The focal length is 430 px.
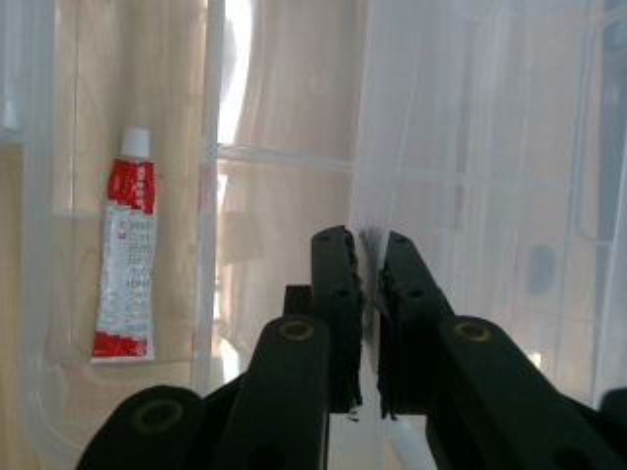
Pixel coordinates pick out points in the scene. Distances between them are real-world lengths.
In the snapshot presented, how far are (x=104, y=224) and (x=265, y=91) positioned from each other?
0.376 ft

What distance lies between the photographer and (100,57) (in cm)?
23.2

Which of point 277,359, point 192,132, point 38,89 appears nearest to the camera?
point 277,359

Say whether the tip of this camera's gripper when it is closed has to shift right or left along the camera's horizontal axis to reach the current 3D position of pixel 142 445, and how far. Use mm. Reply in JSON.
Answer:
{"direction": "left", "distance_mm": 32}

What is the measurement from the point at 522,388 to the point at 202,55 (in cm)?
25.3

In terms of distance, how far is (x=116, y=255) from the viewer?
8.71 inches

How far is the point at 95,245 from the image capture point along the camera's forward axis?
22.6cm

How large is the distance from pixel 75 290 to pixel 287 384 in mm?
212

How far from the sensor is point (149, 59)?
9.53 inches

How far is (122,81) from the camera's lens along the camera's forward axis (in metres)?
0.237

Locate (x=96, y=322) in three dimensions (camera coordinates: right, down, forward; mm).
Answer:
(-117, 47, 230)

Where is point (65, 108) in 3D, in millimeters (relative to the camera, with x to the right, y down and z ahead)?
(-128, -65, 220)

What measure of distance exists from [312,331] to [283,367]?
0.010 m

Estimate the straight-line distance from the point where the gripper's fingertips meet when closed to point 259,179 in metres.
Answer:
0.150

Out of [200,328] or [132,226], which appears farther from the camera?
[200,328]

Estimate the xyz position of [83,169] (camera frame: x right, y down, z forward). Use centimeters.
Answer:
(-12.3, -3.5, 22.8)

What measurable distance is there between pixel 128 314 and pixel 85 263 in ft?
0.117

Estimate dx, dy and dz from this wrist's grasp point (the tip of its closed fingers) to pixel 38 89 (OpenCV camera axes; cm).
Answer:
(-14.4, -8.0, 9.5)

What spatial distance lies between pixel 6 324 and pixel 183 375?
97 mm

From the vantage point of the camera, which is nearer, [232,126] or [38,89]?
[38,89]

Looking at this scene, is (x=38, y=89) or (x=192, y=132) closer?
(x=38, y=89)

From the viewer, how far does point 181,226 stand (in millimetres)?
252

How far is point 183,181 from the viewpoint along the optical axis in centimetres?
25.3

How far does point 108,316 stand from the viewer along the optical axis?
8.91 inches

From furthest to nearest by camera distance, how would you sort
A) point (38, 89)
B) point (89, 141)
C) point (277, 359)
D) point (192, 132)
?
point (192, 132) > point (89, 141) > point (38, 89) > point (277, 359)

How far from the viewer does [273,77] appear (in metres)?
0.247

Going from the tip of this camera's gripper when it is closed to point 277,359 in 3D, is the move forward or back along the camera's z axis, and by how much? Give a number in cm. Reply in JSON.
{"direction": "back", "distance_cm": 4.6}
